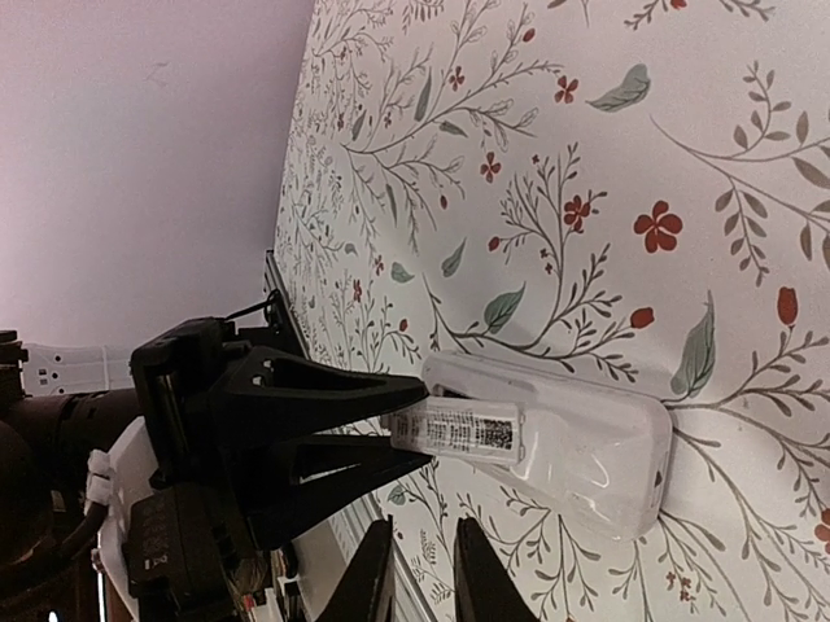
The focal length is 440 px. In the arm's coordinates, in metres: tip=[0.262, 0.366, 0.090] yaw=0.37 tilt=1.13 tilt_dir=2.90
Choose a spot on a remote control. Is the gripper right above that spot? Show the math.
Remote control: at (571, 447)
Spot straight below the gripper: (422, 537)
Gap right in the picture ≈ -0.008 m (measured parallel to the ground, though from here the point appears right of the landing spot)
Gap up in the picture ≈ 0.012 m
Picture right, in the arm's axes = (cos(yaw), sin(yaw)) = (cos(0.37), sin(0.37)) = (0.932, 0.362)
Picture up, in the arm's axes = (-sin(yaw), cos(yaw)) = (-0.362, 0.932)
Move = gap right × picture right + gap up × picture up = -0.008 × (0.932, 0.362) + 0.012 × (-0.362, 0.932) = (-0.012, 0.008) m
New position = tip + move = (0.262, 0.366) + (-0.012, 0.008) = (0.250, 0.374) m
Distance to move = √((-0.012)² + 0.008²) = 0.014 m
Lined up (within 0.02 m)? 0.014 < 0.02, so yes
